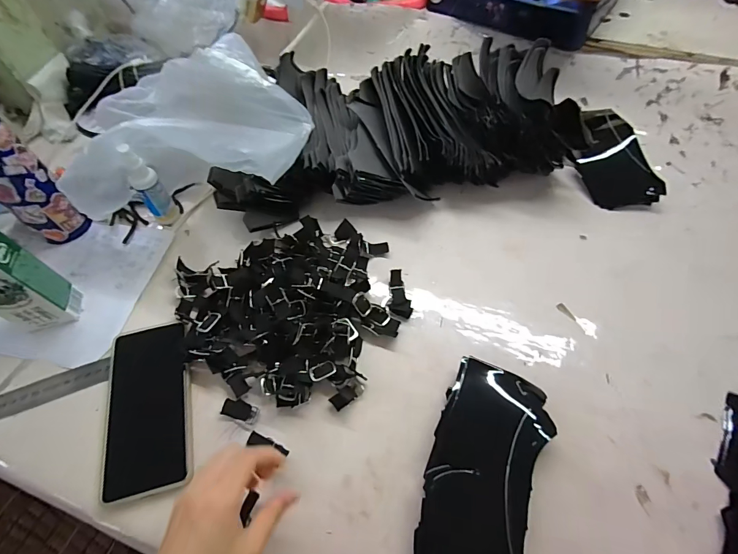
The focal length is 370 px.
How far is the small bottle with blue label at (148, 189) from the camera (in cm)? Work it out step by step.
Opposite edges: (118, 145), (175, 222)
Real size parallel to the image plane: about 11.8 cm
Apparent size = sqrt((175 - 118)^2 + (222 - 145)^2) = 96 px
Distance from the camera = focal length * real size / apparent size = 370 * 11.8 / 96 = 45.5 cm
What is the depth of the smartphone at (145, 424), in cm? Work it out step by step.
Opposite edges: (146, 329), (145, 496)
Real size parallel to the image plane: about 16.7 cm
Apparent size = sqrt((146 - 145)^2 + (496 - 329)^2) = 167 px
Distance from the camera = focal length * real size / apparent size = 370 * 16.7 / 167 = 37.0 cm
